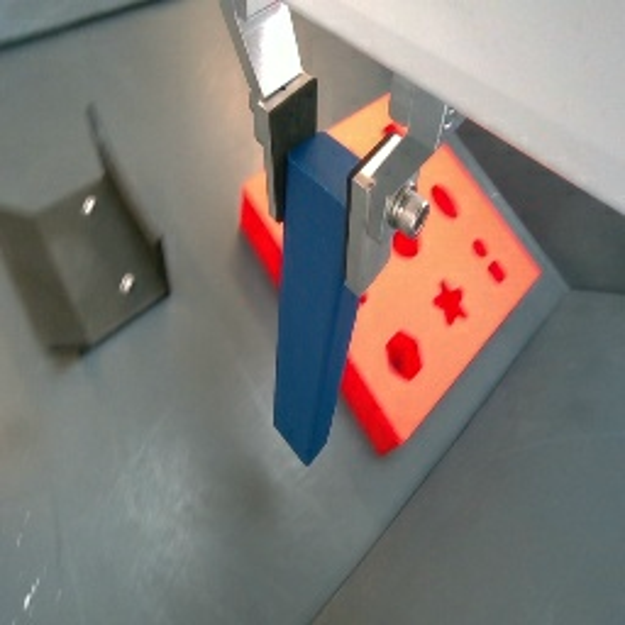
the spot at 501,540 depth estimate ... 28.7 centimetres.
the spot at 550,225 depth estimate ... 47.2 centimetres.
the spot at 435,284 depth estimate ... 37.2 centimetres.
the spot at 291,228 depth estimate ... 15.1 centimetres.
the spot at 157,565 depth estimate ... 29.2 centimetres.
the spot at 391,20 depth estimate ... 7.4 centimetres.
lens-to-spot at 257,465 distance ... 33.1 centimetres.
